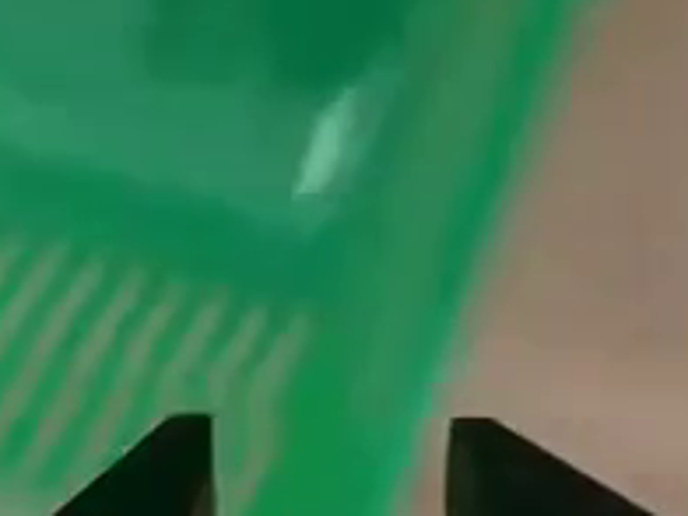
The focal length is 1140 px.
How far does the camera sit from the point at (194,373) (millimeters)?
I'd estimate 212 mm.
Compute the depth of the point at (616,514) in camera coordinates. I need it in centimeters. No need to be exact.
8 cm or so.
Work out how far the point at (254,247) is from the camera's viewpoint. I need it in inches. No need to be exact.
The camera is 8 in from the point at (254,247).
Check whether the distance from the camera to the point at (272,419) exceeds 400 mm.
No.
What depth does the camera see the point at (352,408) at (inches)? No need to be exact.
Depth: 8 in.
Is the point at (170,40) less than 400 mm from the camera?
Yes.
